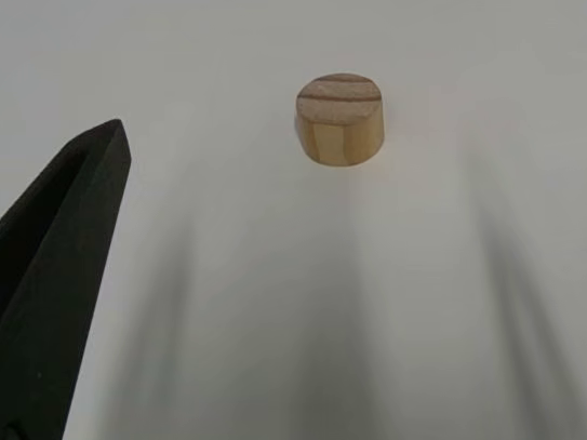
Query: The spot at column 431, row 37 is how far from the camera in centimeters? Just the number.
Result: 31.0
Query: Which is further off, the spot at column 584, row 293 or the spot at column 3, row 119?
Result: spot at column 3, row 119
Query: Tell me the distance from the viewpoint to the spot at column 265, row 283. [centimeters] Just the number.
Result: 23.0
